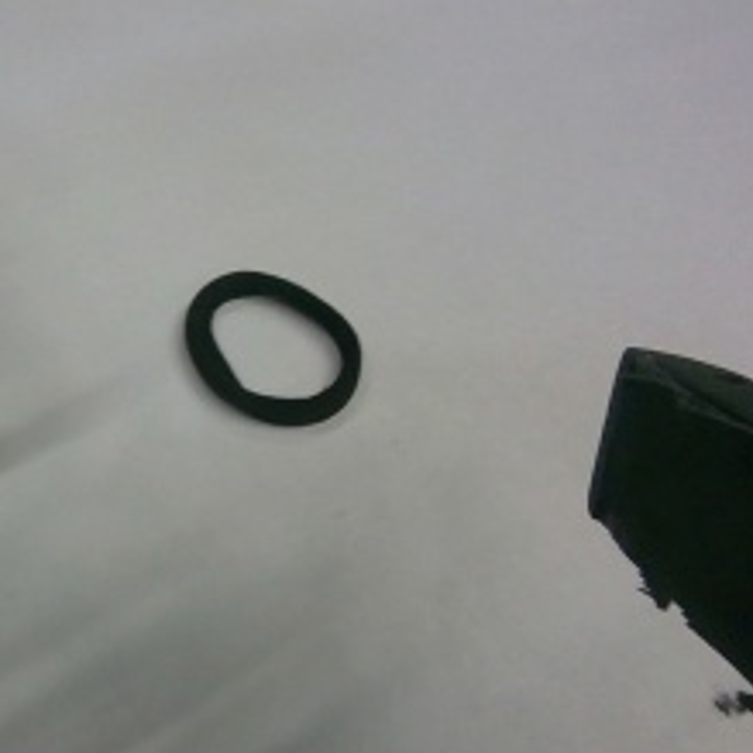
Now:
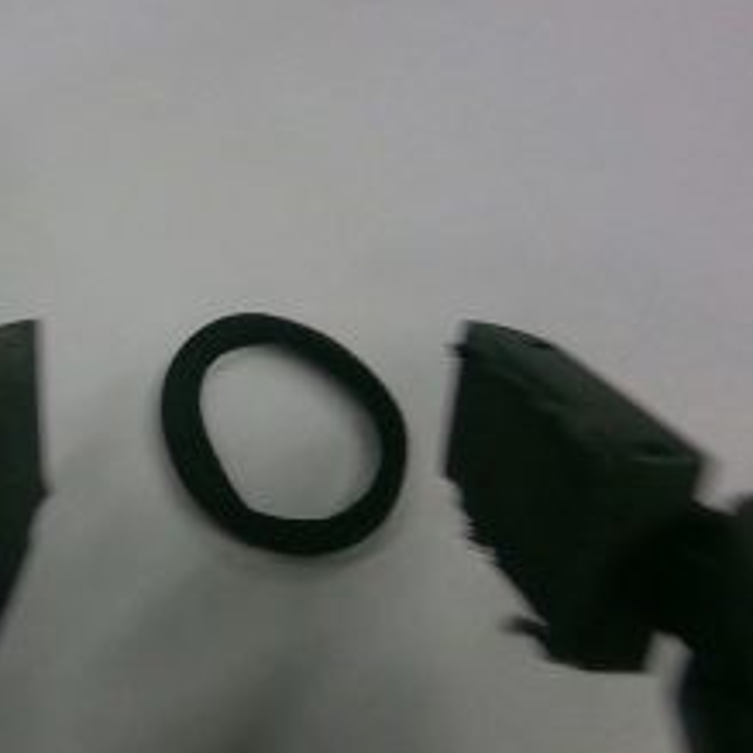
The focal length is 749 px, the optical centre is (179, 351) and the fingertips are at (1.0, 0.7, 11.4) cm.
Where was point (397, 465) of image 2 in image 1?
[354, 368]
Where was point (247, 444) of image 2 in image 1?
[247, 359]
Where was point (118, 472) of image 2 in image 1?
[153, 377]
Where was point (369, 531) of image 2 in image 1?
[337, 409]
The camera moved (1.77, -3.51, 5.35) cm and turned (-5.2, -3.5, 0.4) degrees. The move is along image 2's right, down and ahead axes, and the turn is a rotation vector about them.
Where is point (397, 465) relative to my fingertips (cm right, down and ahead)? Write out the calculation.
In image 1: (354, 368)
Lens distortion: small
With the camera's turn undone = (354, 368) rotated by (5.2, 3.5, -0.4) degrees = (403, 298)
Parallax in y = 298 - 465 = -167 px
Pixels from centre = 298 - 351 = -53 px
Depth = (focal length × move down - pixels from centre × move ahead) / parallax = (749 × (-3.51) - (-53) × 5.35) / (-167) = (-2628.99 - (-283.55)) / (-167) = -2345.44 / (-167) = 14.0 cm
Right of the camera = (x - centre x) × depth / focal length = (397 - 179) × 14.0 / 749 = 4.1 cm
Down from the camera = (y - centre y) × depth / focal length = (465 - 351) × 14.0 / 749 = 2.1 cm
Offset = (right, down, depth) - fingertips = (4.1, 2.1, 14.0) - (1.0, 0.7, 11.4) = (3.1, 1.4, 2.6) cm
If I closed now, would that point be between the fingertips? no
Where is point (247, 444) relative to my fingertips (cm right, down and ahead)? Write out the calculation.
In image 1: (247, 359)
Lens distortion: small
With the camera's turn undone = (247, 359) rotated by (5.2, 3.5, -0.4) degrees = (294, 290)
Parallax in y = 290 - 444 = -154 px
Pixels from centre = 290 - 351 = -61 px
Depth = (focal length × move down - pixels from centre × move ahead) / parallax = (749 × (-3.51) - (-61) × 5.35) / (-154) = (-2628.99 - (-326.35)) / (-154) = -2302.64 / (-154) = 15.0 cm
Right of the camera = (x - centre x) × depth / focal length = (247 - 179) × 15.0 / 749 = 1.4 cm
Down from the camera = (y - centre y) × depth / focal length = (444 - 351) × 15.0 / 749 = 1.9 cm
Offset = (right, down, depth) - fingertips = (1.4, 1.9, 15.0) - (1.0, 0.7, 11.4) = (0.4, 1.2, 3.6) cm
If I closed now, would that point be between the fingertips? no
